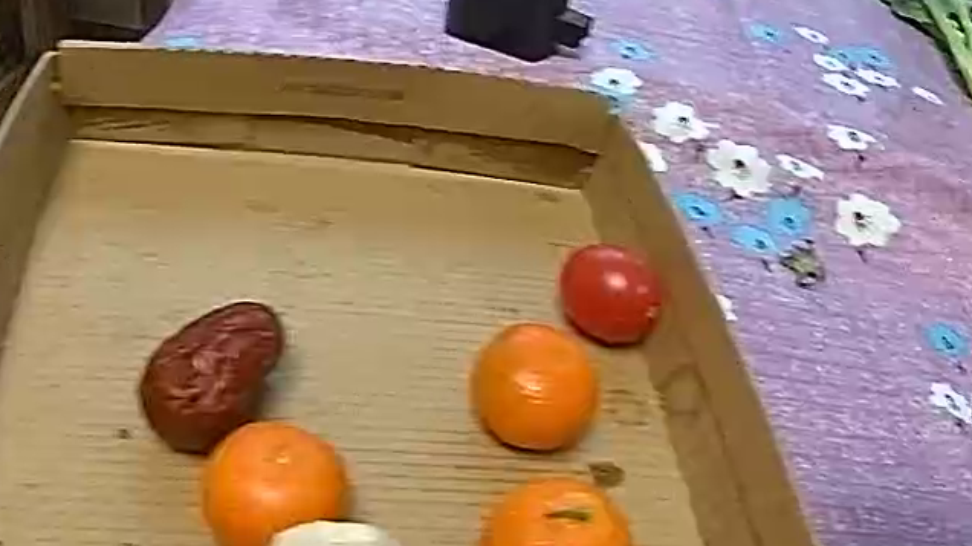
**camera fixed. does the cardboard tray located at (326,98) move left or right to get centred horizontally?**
right

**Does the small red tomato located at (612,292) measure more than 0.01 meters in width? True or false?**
True

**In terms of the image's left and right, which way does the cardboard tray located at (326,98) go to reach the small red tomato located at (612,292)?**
right

